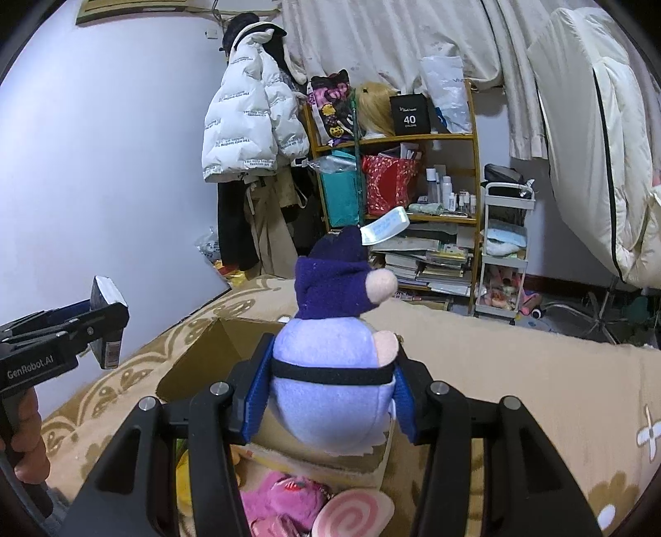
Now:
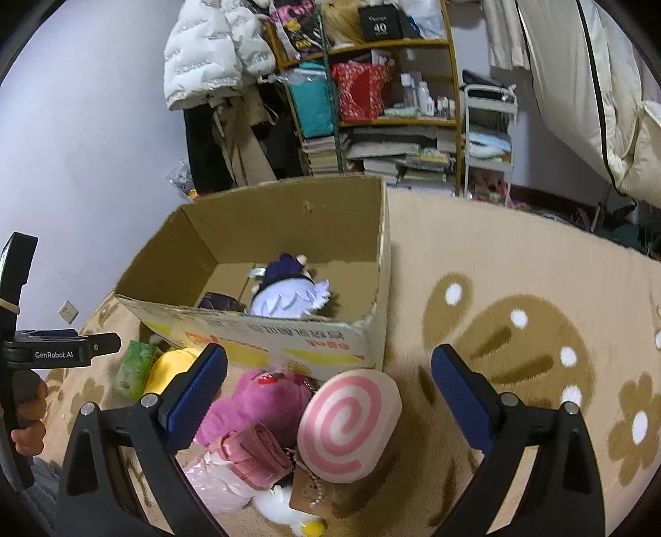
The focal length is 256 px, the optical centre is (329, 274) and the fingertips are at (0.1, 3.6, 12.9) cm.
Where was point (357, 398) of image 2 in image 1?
[360, 508]
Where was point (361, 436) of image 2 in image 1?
[360, 532]
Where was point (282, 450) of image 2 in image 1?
[299, 535]
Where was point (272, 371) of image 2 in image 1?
[295, 479]
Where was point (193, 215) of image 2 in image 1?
[228, 328]
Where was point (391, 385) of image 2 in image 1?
[387, 501]
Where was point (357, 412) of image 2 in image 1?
[359, 517]
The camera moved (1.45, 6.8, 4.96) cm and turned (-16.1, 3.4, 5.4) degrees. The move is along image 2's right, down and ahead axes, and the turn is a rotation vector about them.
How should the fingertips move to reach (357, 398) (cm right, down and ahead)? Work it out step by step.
In image 1: (360, 508)
Lens distortion: too large to triangulate
Estimated depth ≈ 14.2 cm
Right of the camera ≈ 1.7 cm
Down from the camera ≈ 7.6 cm
Offset = (right, down, depth) - fingertips = (1.7, 7.6, 14.2) - (0.1, 3.6, 12.9) = (1.6, 4.0, 1.3) cm
Would the fingertips close on that exact spot? no
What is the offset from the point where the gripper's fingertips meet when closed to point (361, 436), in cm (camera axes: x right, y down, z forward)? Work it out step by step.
In image 1: (360, 532)
Lens distortion: too large to triangulate
Estimated depth ≈ 12.6 cm
Right of the camera ≈ 1.9 cm
Down from the camera ≈ 9.4 cm
Offset = (right, down, depth) - fingertips = (1.9, 9.4, 12.6) - (0.1, 3.6, 12.9) = (1.8, 5.8, -0.3) cm
Would the fingertips close on that exact spot? no
